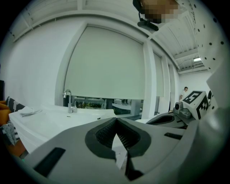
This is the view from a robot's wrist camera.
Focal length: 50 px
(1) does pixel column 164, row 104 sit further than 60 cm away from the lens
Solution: yes
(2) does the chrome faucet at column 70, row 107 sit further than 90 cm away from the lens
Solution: no
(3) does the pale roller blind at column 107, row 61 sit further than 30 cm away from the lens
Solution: yes
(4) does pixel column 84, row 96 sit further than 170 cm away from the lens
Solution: no
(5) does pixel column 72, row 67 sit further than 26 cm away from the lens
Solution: yes
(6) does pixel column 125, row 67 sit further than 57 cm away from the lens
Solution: yes
